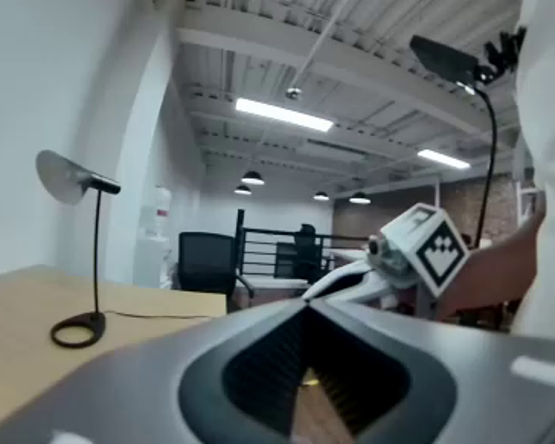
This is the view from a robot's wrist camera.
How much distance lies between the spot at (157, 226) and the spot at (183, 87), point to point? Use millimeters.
1849

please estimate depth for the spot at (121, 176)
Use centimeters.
120.1

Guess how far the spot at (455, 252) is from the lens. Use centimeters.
20.6

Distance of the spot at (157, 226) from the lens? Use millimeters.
1759

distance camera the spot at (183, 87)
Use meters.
2.465

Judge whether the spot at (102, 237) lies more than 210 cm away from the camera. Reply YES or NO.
NO

